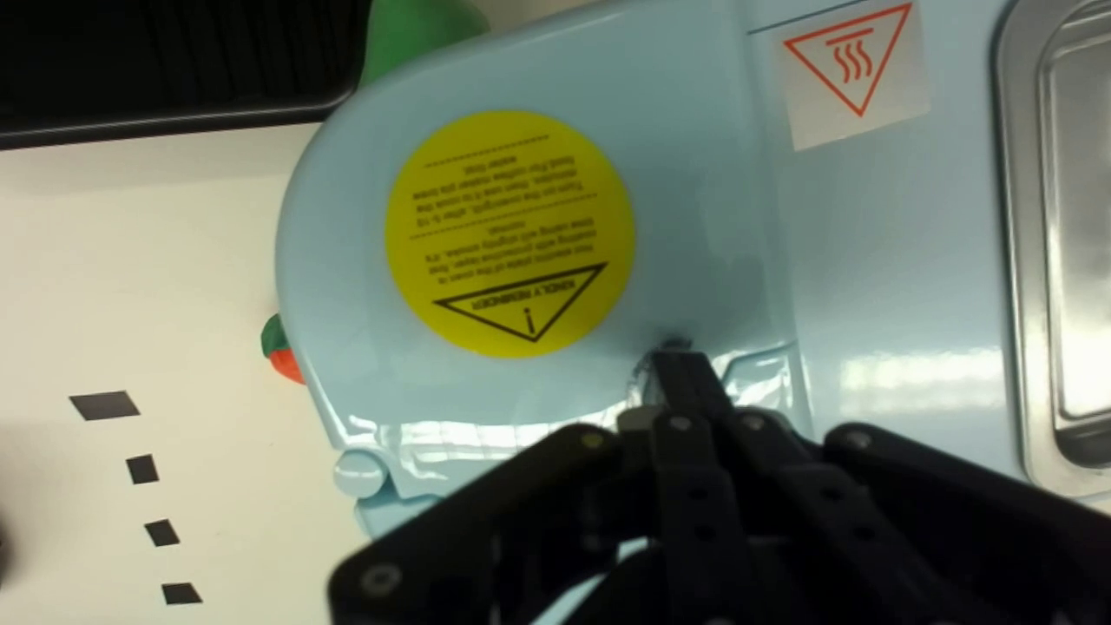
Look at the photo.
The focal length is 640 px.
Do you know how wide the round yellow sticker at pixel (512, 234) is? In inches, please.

2.5 inches

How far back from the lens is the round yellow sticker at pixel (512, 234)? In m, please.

0.165 metres

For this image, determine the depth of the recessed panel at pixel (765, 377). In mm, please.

179 millimetres

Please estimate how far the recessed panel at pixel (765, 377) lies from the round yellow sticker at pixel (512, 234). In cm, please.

8.1 centimetres

